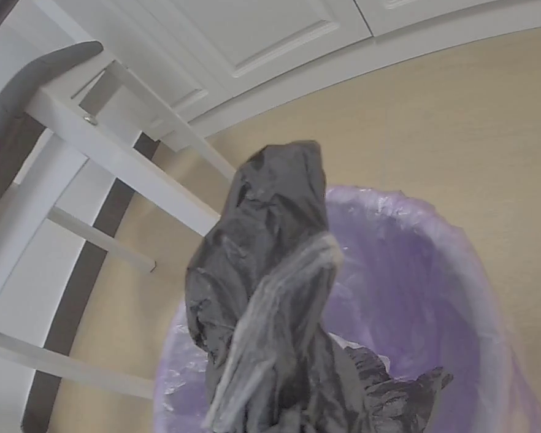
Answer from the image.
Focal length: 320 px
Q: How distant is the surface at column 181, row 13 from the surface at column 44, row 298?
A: approximately 93.0cm
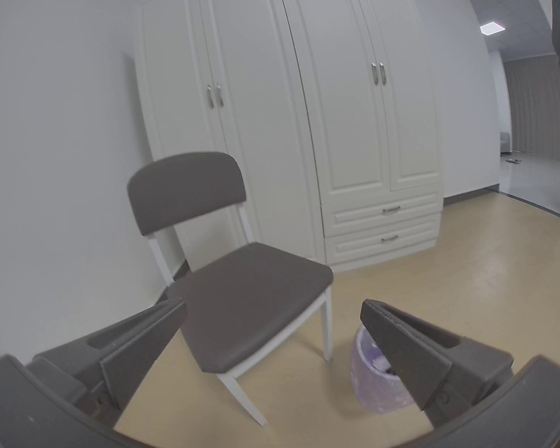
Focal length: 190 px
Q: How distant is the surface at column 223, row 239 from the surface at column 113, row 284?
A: approximately 58.9cm
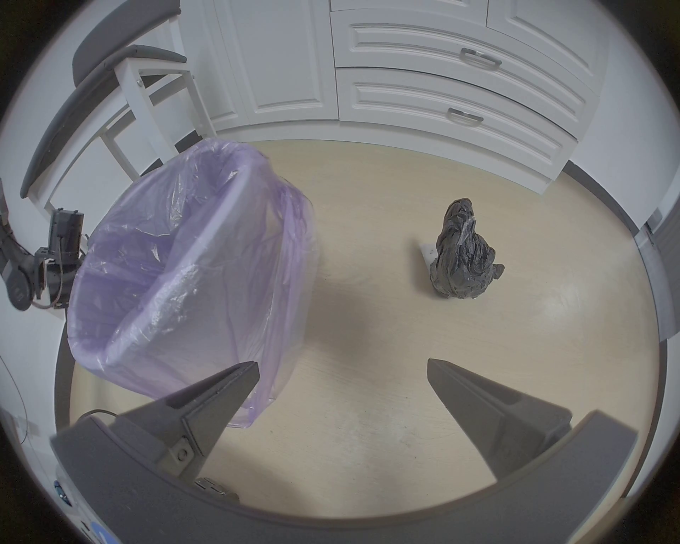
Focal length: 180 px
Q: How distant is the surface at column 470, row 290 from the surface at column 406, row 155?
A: approximately 53.1cm
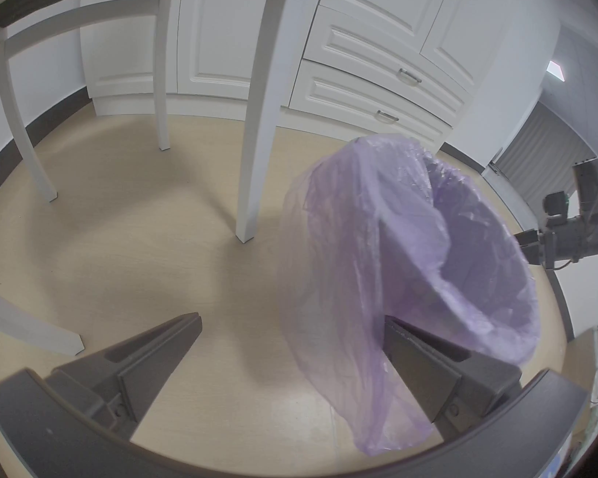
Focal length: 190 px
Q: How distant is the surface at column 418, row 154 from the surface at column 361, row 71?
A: approximately 59.1cm
